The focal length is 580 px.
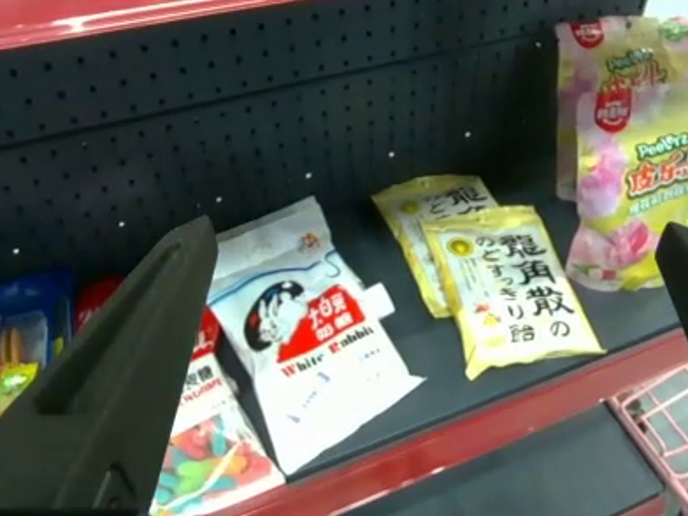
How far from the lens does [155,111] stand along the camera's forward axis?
52.5 cm

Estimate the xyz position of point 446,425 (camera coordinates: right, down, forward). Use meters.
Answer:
(0.089, 0.146, 0.491)

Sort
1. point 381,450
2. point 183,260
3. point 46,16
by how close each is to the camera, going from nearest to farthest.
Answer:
point 183,260 < point 46,16 < point 381,450

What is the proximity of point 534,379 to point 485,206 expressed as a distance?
212 mm

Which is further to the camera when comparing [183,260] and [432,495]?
[432,495]

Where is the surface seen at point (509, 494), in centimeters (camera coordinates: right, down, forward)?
(24.2, 34.5, 81.6)

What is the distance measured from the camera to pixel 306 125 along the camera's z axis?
22.87 inches

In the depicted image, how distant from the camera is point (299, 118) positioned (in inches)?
22.65

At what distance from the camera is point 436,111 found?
0.619 m

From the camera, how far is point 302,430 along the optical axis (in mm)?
473

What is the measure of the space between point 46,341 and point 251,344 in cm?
18.7

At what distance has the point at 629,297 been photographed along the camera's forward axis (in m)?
0.561

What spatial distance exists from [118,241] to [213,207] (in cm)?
9.8

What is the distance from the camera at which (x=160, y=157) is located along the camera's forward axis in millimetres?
554

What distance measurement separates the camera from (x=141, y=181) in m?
0.564

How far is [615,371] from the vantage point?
52.7cm

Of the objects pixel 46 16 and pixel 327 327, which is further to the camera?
pixel 327 327

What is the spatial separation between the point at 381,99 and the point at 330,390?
29.6 centimetres

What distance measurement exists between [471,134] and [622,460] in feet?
1.830

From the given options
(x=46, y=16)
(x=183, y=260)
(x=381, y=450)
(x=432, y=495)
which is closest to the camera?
(x=183, y=260)

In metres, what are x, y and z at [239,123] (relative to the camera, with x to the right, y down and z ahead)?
(-0.098, -0.127, 0.557)

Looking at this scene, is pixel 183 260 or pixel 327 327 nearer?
pixel 183 260

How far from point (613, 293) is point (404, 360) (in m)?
0.230
